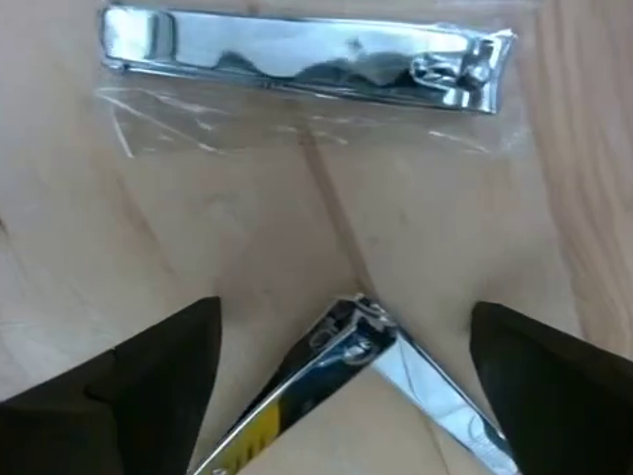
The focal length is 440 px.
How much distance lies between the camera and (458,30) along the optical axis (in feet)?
0.266

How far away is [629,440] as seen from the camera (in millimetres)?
60

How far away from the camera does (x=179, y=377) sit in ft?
0.256

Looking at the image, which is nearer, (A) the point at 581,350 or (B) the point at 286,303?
(A) the point at 581,350

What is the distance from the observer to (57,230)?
9.7cm

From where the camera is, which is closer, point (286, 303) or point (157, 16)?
point (157, 16)

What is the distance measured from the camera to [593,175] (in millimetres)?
91

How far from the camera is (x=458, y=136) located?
0.292 feet

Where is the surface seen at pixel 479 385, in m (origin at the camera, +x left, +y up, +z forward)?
(-0.041, -0.037, 0.109)

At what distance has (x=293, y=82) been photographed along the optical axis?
0.277ft

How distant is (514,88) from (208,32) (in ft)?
0.195

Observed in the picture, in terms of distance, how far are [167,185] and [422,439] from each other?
0.092m

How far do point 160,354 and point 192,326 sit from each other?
0.014m

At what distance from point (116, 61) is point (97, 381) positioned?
0.059 m

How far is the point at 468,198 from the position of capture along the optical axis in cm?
9.3

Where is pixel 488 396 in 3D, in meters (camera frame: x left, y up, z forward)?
(-0.038, -0.036, 0.098)

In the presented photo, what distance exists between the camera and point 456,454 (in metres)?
0.117

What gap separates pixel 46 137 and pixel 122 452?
0.219ft

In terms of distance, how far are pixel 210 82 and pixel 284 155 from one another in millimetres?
20

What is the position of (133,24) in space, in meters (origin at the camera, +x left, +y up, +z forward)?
(0.034, 0.040, 0.080)
